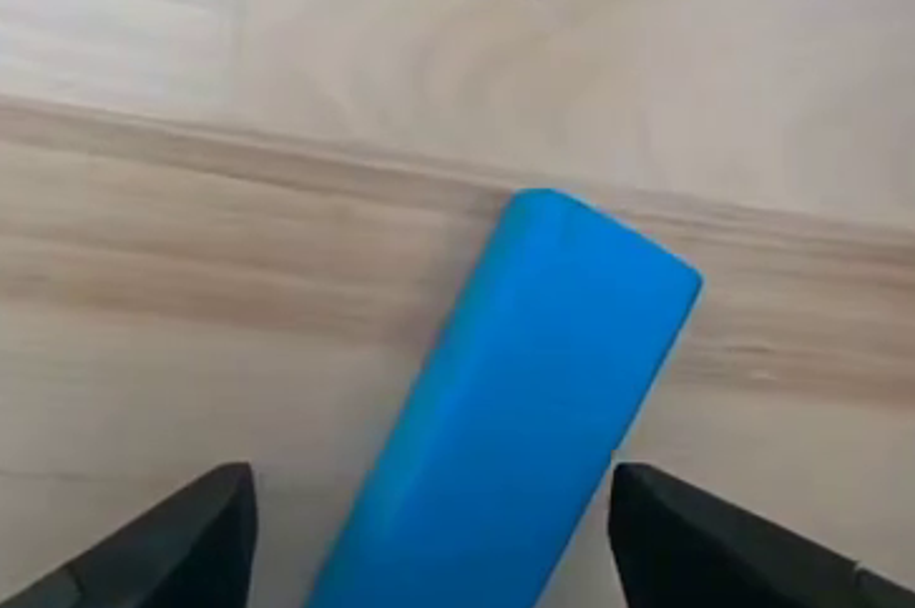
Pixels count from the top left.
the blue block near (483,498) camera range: 102 mm
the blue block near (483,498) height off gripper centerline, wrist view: up 4 mm
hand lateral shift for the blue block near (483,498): right 3 mm
